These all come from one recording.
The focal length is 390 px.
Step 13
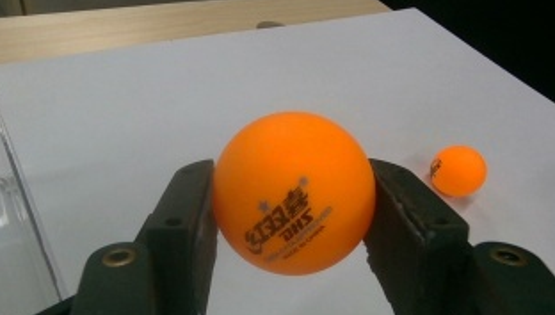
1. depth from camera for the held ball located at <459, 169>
Around 29.7 cm
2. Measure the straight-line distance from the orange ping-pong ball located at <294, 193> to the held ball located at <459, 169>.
Around 26.5 cm
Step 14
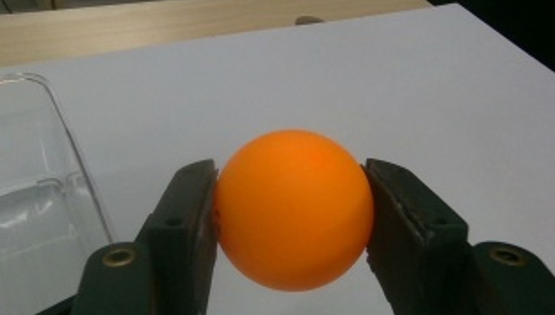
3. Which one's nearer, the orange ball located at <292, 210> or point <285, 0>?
The orange ball located at <292, 210>
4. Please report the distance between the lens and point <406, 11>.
Around 51.1 cm
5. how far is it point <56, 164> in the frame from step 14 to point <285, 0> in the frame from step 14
Around 36.5 cm
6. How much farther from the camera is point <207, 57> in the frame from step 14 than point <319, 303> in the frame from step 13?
11.3 cm
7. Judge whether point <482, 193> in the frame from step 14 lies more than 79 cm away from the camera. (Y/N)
N
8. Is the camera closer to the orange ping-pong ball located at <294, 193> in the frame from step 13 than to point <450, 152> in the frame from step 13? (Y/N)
Y
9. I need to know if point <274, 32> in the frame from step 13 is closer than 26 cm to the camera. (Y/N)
N
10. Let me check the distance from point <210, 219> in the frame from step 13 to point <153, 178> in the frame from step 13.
Around 17.5 cm
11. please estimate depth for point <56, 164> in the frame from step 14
Around 22.6 cm
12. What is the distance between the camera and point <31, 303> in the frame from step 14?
Around 17.5 cm
